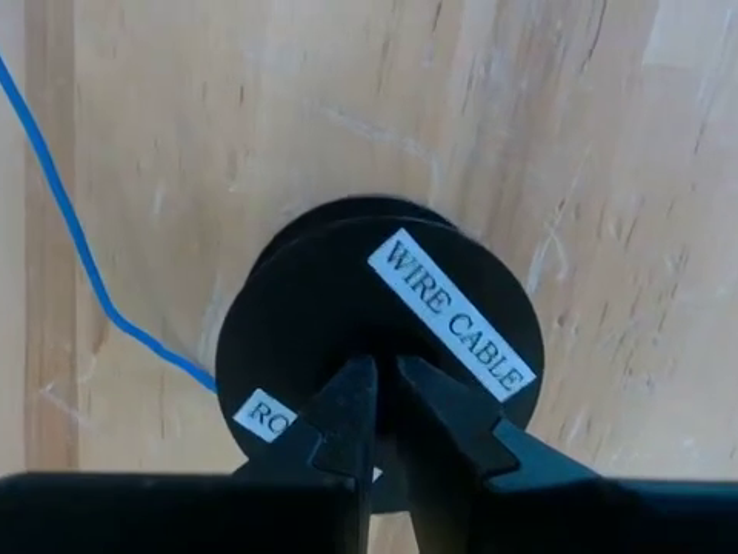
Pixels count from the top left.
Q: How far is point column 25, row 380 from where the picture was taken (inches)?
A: 5.0 in.
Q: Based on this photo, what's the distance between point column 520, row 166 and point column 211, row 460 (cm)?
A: Around 11.6 cm, point to point.
